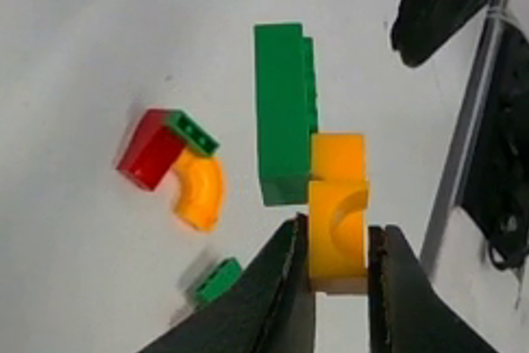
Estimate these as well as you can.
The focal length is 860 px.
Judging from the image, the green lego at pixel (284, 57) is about 34 mm long.
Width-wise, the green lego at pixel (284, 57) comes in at 11 mm.
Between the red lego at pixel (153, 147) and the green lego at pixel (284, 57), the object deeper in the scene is the red lego.
